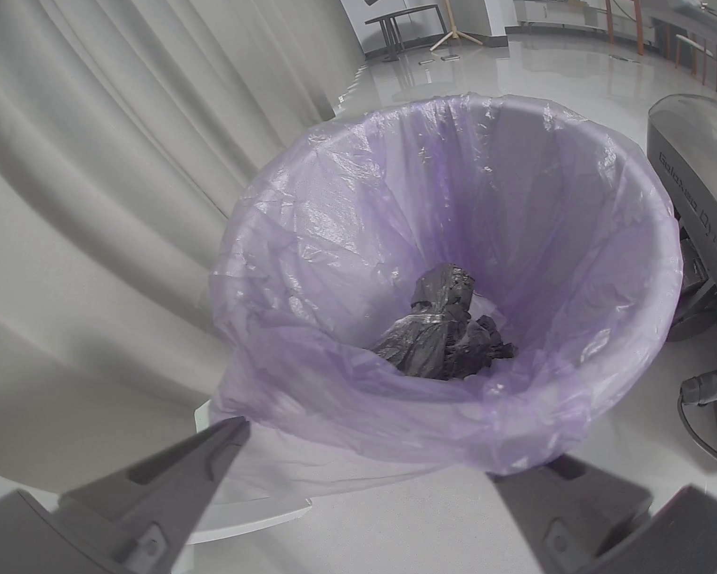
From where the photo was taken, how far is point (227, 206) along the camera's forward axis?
1.299ft

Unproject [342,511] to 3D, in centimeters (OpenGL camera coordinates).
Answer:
(-1.6, -25.9, -21.8)

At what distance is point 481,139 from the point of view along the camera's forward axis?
15.9 cm

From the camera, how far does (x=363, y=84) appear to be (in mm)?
1254

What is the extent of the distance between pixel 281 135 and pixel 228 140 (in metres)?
0.253

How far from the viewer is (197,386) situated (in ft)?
1.047

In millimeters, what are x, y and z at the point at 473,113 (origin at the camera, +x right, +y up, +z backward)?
(87, 131, -154)

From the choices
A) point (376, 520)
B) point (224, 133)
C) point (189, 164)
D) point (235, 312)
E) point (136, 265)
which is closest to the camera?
point (235, 312)

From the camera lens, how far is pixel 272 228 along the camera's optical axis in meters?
0.151

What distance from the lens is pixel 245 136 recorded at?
1.447ft

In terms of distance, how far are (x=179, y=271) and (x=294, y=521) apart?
1.270ft

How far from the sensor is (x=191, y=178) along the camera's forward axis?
0.323 meters

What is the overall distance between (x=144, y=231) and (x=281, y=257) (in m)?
0.292

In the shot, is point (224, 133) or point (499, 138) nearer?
point (499, 138)

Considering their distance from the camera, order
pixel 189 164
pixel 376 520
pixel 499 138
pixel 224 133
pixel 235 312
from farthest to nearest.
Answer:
pixel 224 133
pixel 189 164
pixel 376 520
pixel 499 138
pixel 235 312

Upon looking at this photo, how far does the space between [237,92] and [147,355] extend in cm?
62.6

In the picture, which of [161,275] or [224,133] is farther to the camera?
[224,133]

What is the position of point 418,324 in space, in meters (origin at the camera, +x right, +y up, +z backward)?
(0.039, -0.024, -0.157)

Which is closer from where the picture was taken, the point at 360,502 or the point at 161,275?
the point at 360,502

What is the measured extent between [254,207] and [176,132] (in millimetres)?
312

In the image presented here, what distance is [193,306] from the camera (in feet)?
1.140

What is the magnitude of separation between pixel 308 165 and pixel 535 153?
161mm

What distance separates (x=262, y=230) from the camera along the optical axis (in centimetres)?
14.5
